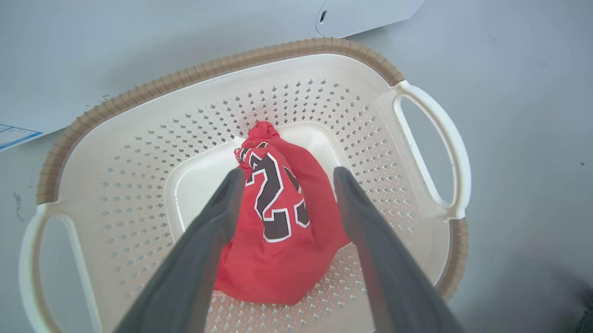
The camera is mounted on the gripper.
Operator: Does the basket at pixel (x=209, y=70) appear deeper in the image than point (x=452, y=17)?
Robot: No
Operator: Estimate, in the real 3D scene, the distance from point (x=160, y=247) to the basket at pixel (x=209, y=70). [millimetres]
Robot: 196 mm or so.
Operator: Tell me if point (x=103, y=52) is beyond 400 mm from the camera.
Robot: No
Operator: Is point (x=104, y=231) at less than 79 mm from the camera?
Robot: No
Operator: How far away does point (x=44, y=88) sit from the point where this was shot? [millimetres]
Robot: Close to 219 mm.
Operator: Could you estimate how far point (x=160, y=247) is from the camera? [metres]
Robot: 0.247 m or so.
